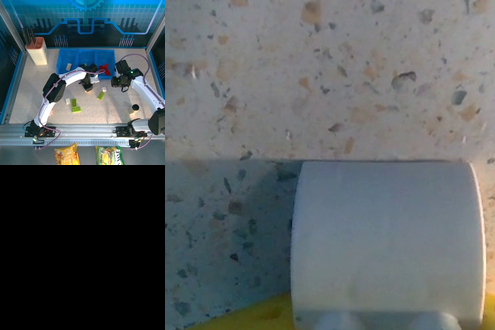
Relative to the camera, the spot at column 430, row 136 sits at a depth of 80 millimeters.
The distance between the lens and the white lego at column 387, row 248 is 72 millimeters.
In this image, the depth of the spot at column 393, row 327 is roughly 73 millimeters.
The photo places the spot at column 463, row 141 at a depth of 79 millimeters.
